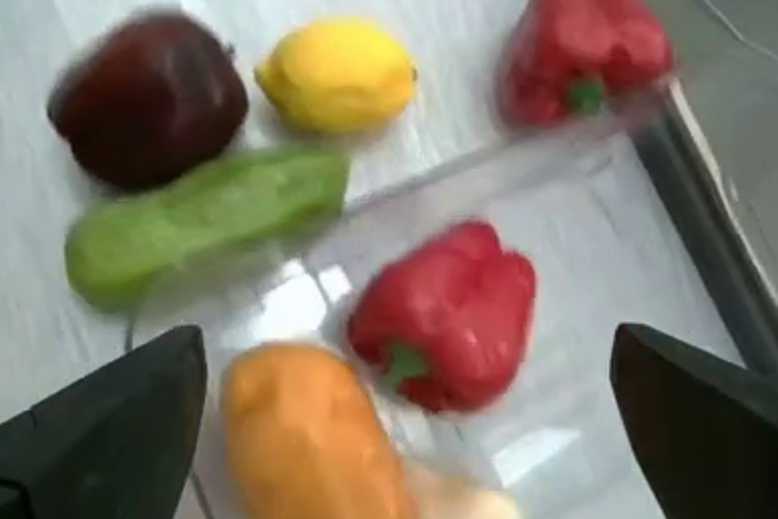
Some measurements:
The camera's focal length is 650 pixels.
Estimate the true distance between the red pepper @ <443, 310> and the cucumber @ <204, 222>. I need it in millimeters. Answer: It's about 100 mm.
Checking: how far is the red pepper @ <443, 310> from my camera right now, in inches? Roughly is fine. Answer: I'd estimate 10 in.
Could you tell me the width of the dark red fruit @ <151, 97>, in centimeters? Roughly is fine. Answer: Around 8 cm, I'd say.
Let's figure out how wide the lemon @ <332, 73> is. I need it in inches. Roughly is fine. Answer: Looks like 2 in.
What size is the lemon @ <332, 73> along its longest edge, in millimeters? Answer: Roughly 72 mm at its longest.
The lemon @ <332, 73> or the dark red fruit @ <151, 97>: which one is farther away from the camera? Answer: My answer is the lemon.
